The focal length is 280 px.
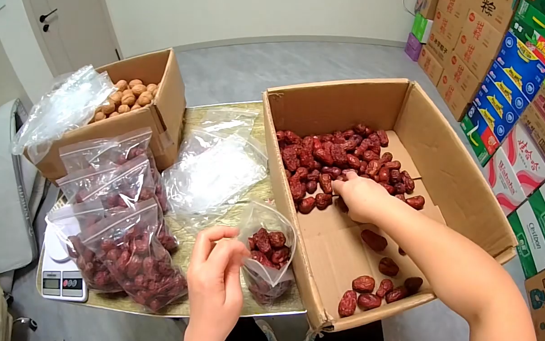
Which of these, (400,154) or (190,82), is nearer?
(400,154)

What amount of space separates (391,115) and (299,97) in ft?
0.79

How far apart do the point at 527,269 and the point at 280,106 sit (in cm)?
155.6

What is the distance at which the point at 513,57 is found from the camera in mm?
1088

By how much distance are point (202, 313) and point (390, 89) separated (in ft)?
1.82

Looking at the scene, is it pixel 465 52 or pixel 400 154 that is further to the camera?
pixel 465 52

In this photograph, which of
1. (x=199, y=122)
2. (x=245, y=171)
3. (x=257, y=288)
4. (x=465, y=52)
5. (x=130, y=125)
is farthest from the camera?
(x=465, y=52)

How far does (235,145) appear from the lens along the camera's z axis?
64.4cm

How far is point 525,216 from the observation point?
1.03m

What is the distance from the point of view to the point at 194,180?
0.58 m

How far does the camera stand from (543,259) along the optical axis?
2.781ft

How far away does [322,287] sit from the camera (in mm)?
438

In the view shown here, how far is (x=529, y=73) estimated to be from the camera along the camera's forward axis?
991 mm

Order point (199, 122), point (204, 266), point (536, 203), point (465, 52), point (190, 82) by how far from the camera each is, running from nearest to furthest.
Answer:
point (204, 266) < point (199, 122) < point (536, 203) < point (465, 52) < point (190, 82)

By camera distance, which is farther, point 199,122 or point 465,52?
point 465,52

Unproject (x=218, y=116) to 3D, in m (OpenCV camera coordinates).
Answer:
(-0.144, -0.144, 0.720)

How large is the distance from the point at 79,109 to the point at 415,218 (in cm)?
69.1

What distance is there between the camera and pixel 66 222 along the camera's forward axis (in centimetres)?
40.2

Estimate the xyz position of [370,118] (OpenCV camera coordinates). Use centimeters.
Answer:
(22.6, -12.6, 61.9)

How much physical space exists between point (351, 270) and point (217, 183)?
1.044 ft

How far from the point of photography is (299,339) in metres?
0.97

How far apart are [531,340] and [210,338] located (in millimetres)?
343

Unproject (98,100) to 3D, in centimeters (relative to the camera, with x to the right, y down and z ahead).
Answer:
(-40.9, -17.0, 54.4)
